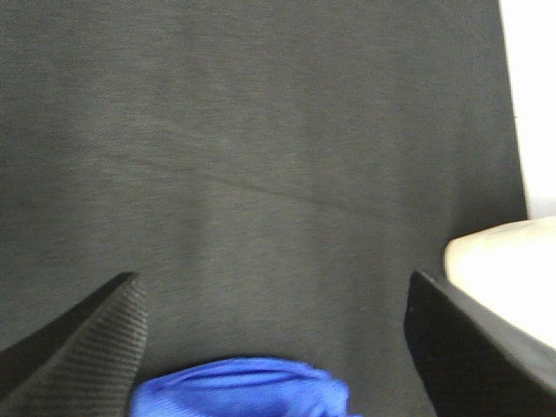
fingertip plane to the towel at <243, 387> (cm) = 12.7
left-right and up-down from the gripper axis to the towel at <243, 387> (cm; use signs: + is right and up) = (-2.1, -15.9)
